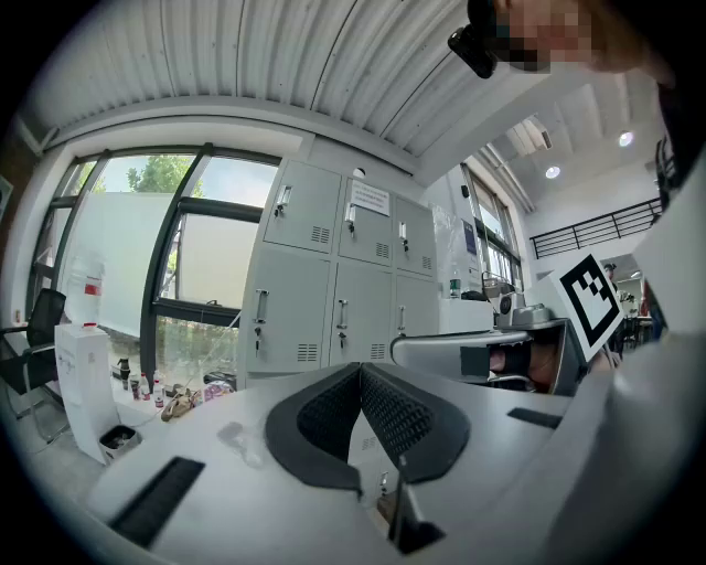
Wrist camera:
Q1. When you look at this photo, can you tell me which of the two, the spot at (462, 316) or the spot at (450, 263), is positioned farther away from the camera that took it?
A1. The spot at (450, 263).

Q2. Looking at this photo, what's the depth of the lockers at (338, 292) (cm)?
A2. Approximately 63.4cm.

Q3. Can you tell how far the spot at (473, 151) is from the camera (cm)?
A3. Approximately 113.0cm.

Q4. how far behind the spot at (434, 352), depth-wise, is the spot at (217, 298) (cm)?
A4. Approximately 99.4cm.

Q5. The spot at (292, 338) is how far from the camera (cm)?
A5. Approximately 53.4cm.

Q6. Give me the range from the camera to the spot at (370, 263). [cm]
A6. Approximately 71.5cm.

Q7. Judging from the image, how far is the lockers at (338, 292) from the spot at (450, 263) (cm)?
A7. Approximately 76.4cm.

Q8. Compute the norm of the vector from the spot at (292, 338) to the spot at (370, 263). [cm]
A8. Approximately 42.9cm.

